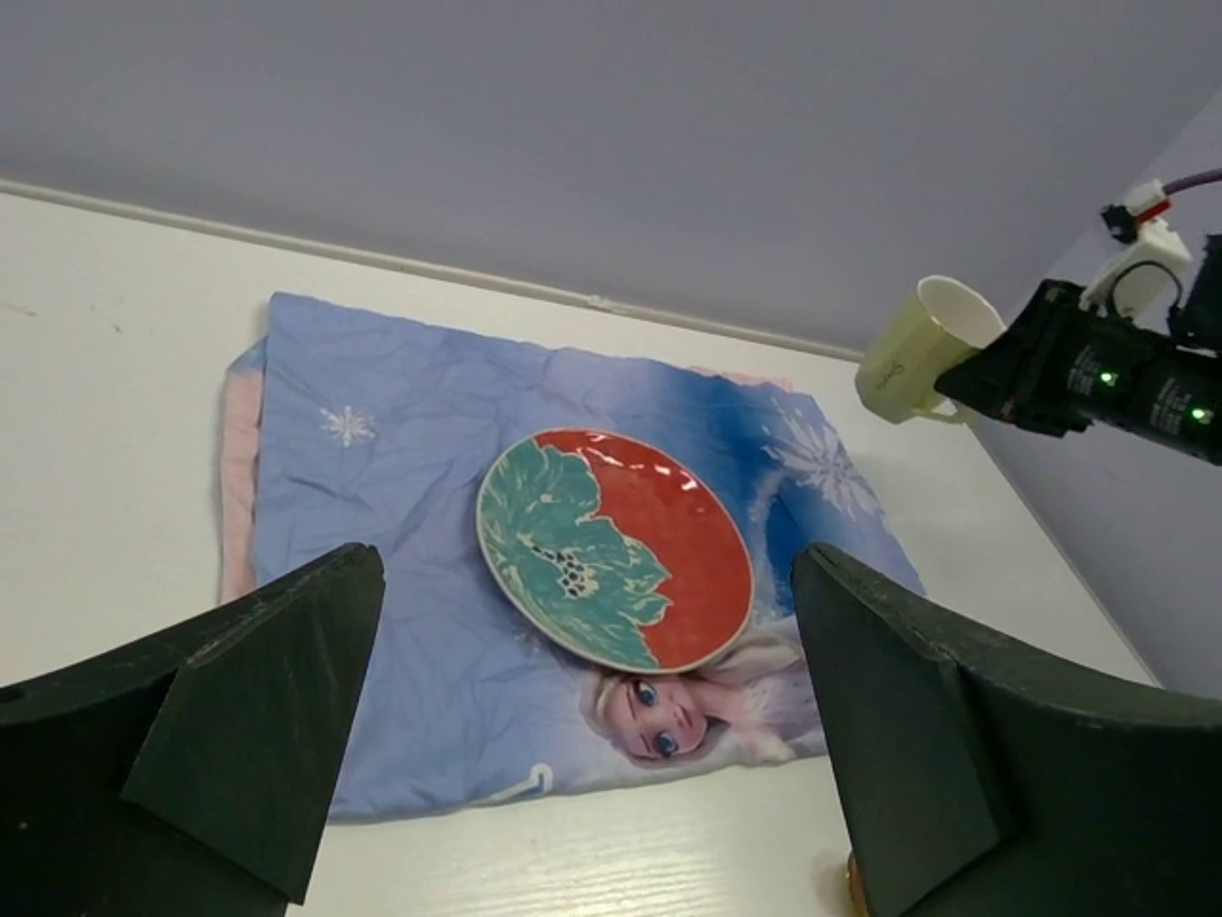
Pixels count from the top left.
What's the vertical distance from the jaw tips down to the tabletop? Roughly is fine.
11 inches
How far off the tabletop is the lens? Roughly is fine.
16 inches
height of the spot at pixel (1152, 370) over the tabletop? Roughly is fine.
11 inches
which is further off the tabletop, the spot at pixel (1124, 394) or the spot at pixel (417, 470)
the spot at pixel (1124, 394)
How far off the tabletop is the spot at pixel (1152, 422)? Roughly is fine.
10 inches
